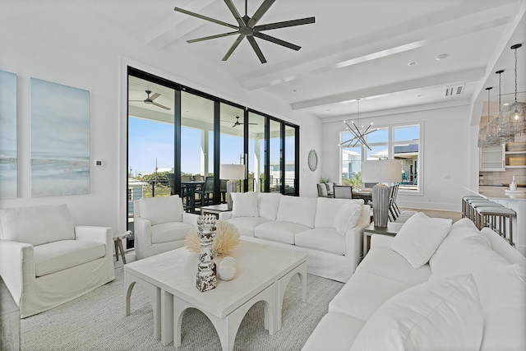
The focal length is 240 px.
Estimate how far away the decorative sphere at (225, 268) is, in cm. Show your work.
Edges: (227, 256), (227, 281)
True size ≈ 17.2 cm
Size in the image = 281 − 256 = 25 px
Depth = focal length × true size ÷ size in the image = 240 × 17.2 ÷ 25 = 165.1 cm
